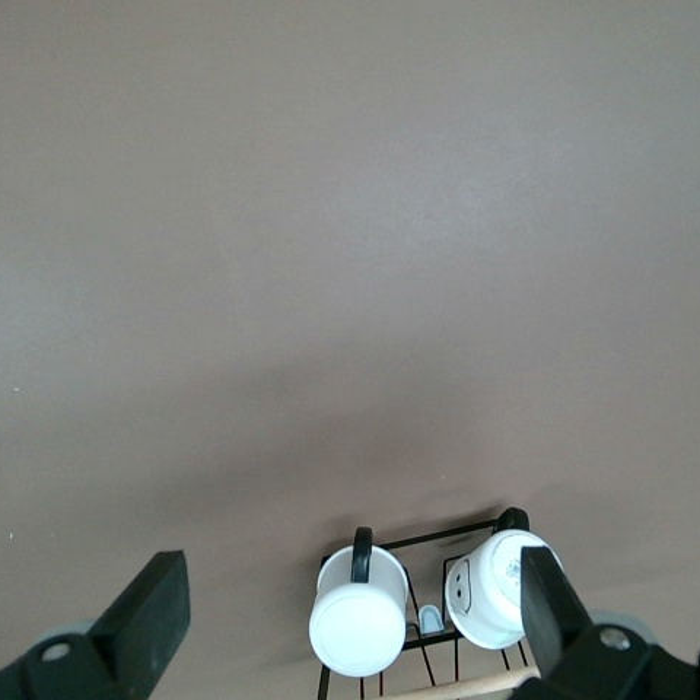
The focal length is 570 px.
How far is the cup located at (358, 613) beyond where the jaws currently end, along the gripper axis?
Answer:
317 millimeters.
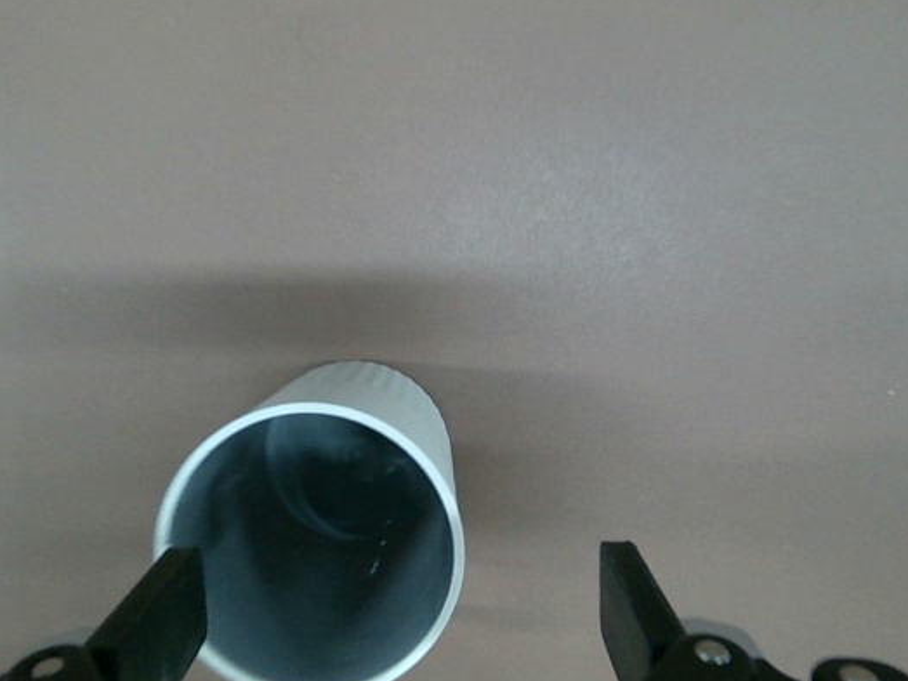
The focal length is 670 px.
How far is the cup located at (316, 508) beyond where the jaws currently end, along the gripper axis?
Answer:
90 millimeters.
